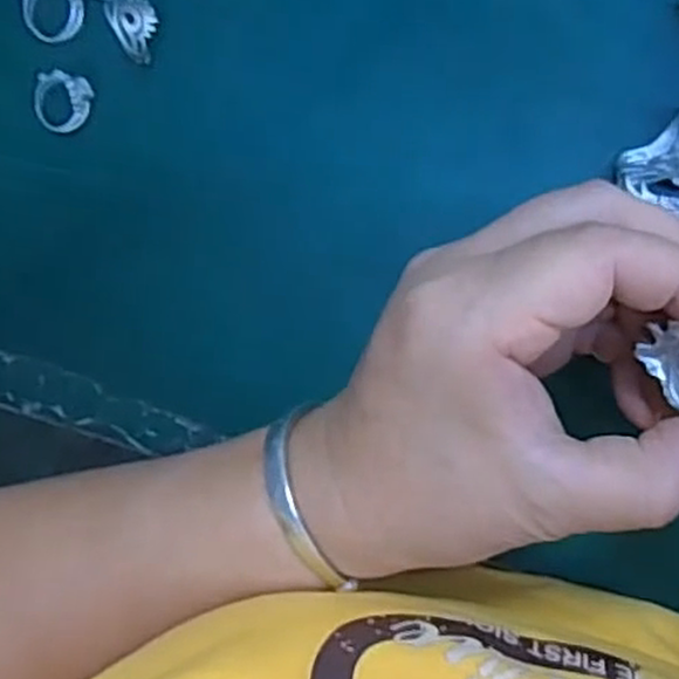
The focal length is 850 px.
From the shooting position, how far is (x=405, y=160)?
11.31 inches

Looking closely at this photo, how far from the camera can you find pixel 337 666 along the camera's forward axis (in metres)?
0.188

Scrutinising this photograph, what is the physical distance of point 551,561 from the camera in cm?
29.3

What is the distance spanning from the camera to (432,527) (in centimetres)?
19.6

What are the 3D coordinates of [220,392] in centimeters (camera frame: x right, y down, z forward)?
(-4.1, 1.9, 31.1)

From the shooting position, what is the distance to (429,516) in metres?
0.195

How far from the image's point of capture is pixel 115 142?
32.0 centimetres

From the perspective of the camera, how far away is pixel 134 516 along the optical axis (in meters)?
0.231

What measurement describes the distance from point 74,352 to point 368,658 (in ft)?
0.614

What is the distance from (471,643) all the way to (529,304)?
8.4 centimetres

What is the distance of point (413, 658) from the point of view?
0.633 feet

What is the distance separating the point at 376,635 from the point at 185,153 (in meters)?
0.188

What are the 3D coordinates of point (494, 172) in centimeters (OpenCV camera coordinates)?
(5.3, -5.6, 28.0)

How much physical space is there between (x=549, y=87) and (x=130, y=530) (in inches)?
7.52

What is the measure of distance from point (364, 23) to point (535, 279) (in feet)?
0.522

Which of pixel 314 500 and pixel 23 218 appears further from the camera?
pixel 23 218

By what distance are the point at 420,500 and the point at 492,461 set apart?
0.062 ft

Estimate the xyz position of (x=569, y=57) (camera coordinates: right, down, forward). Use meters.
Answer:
(0.078, -0.095, 0.279)

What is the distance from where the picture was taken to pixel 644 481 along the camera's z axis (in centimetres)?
18.2
